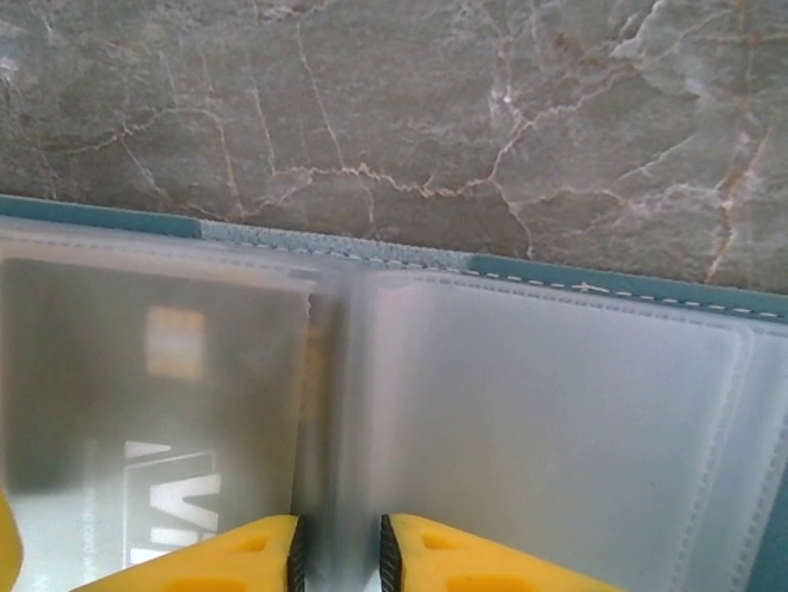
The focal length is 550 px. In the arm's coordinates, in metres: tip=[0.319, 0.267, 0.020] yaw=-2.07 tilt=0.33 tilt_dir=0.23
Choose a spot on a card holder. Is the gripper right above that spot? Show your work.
Card holder: pixel (592, 274)
Spot straight below the gripper: (347, 538)
Offset right in the picture ≈ 0.036 m
Offset up in the picture ≈ 0.046 m
Picture right, in the arm's axes = (cos(yaw), sin(yaw)) = (cos(-2.07), sin(-2.07)) = (-0.479, -0.878)
Picture up, in the arm's axes = (-sin(yaw), cos(yaw)) = (0.878, -0.479)
Move = offset right * picture right + offset up * picture up = 0.036 * (-0.479, -0.878) + 0.046 * (0.878, -0.479) = (0.023, -0.054) m
Goal = tip + move = (0.319, 0.267) + (0.023, -0.054) = (0.342, 0.213) m
Length of the move = sqrt(0.023^2 + (-0.054)^2) = 0.059 m
Lined up (within 0.02 m)? 0.059 >= 0.02, so no
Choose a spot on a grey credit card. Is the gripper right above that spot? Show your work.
Grey credit card: pixel (143, 379)
Spot straight below the gripper: (347, 538)
Offset right in the picture ≈ -0.031 m
Offset up in the picture ≈ 0.028 m
Picture right, in the arm's axes = (cos(yaw), sin(yaw)) = (cos(-2.07), sin(-2.07)) = (-0.479, -0.878)
Picture up, in the arm's axes = (-sin(yaw), cos(yaw)) = (0.878, -0.479)
Move = offset right * picture right + offset up * picture up = -0.031 * (-0.479, -0.878) + 0.028 * (0.878, -0.479) = (0.039, 0.014) m
Goal = tip + move = (0.319, 0.267) + (0.039, 0.014) = (0.358, 0.281) m
Length of the move = sqrt(0.039^2 + 0.014^2) = 0.041 m
Lined up (within 0.02 m)? 0.041 >= 0.02, so no
